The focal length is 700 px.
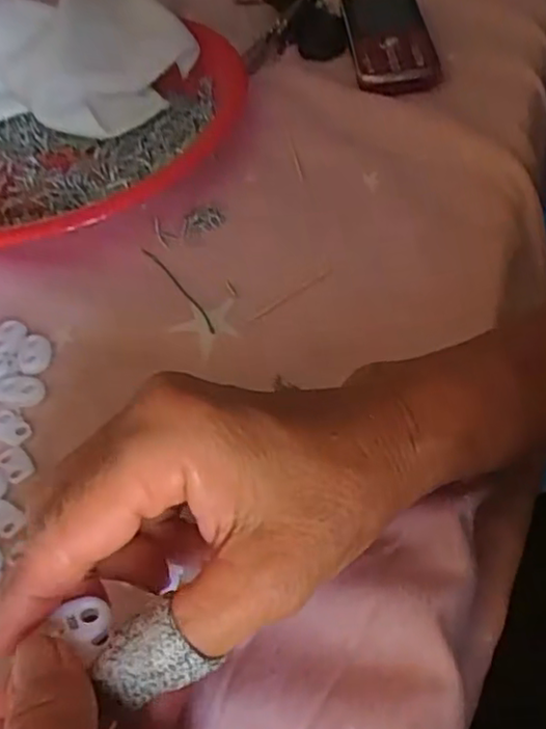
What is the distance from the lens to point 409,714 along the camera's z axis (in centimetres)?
21.0

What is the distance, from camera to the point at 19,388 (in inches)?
13.00

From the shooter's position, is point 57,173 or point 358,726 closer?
point 358,726

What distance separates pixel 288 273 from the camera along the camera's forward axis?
36.6cm

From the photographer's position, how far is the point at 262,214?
1.301 ft

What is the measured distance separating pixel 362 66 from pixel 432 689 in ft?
1.23

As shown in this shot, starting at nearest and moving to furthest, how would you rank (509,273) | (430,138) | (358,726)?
(358,726) < (509,273) < (430,138)

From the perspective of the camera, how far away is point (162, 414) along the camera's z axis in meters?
0.19

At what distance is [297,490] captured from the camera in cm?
20.1

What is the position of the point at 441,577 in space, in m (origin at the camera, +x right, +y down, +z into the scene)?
(0.060, 0.076, 0.239)

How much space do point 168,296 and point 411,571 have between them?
0.19 m

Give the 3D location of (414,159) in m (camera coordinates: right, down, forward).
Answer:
(0.081, -0.115, 0.404)

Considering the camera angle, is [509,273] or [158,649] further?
[509,273]

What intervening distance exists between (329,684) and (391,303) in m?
0.18

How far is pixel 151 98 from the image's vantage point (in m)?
0.46

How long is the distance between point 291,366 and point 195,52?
26.1 centimetres

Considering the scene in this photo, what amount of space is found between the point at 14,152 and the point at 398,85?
0.24m

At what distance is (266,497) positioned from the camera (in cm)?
19.8

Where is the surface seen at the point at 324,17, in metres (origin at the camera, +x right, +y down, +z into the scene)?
(0.038, -0.245, 0.523)

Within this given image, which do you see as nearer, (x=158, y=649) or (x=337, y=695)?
(x=158, y=649)

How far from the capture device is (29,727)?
0.16m

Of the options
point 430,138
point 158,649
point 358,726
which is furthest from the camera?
point 430,138

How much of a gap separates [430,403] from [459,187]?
0.638 ft
